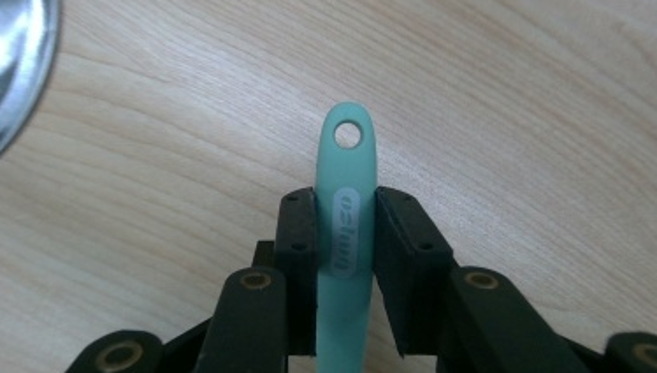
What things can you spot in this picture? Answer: Teal handle, black gripper jaws, shiny silver round object, wood-grain surface
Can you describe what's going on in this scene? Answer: A black two-jawed gripper is closed around a teal handle that has a hole near its tip and pale lettering on it. Below is a light wood-grain surface, and part of a shiny, silvery round object shows in the upper left corner.
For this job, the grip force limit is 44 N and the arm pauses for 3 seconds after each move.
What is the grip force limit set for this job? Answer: The grip force limit is 44 N.
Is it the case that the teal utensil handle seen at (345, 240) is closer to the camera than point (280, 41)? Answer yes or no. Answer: yes
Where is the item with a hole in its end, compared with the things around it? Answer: It is between the two black gripper jaws, over the wood-grain surface.
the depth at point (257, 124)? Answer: 13.8 cm
